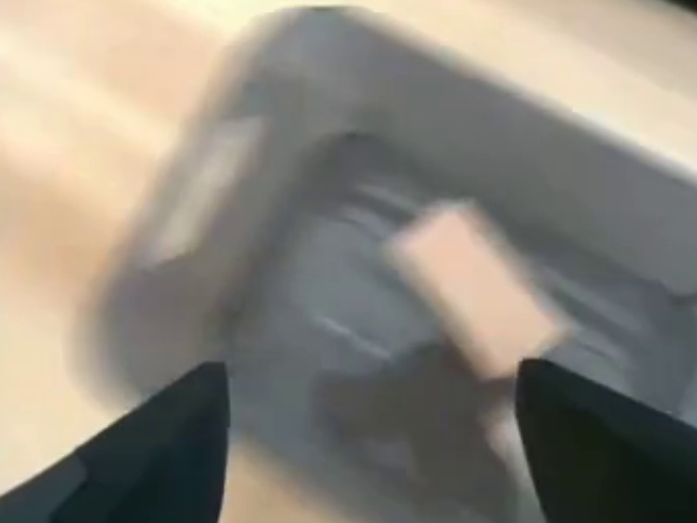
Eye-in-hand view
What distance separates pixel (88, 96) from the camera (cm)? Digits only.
30.1

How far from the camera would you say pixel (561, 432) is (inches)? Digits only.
3.5

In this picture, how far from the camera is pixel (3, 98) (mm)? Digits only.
305

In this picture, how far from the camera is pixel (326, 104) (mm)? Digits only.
283

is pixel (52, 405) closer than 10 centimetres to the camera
no

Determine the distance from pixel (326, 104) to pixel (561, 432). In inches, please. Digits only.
8.5

